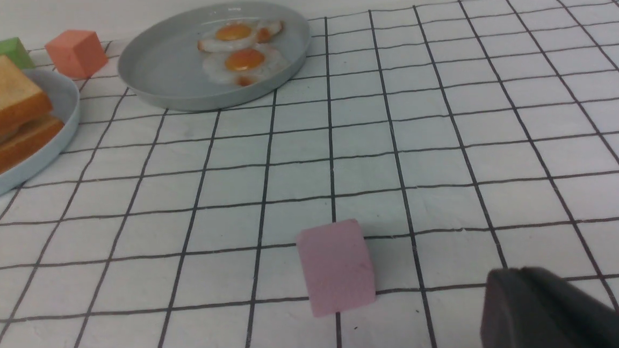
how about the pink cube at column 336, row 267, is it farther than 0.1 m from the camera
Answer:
Yes
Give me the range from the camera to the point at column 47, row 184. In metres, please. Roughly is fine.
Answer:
Somewhere near 0.38 m.
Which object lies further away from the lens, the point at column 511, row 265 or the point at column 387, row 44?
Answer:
The point at column 387, row 44 is further away.
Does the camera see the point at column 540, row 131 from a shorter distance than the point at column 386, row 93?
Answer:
Yes
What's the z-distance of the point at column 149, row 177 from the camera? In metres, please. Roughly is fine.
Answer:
0.37 m, roughly.
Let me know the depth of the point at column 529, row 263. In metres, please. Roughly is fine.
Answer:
The point at column 529, row 263 sits about 0.27 m away.
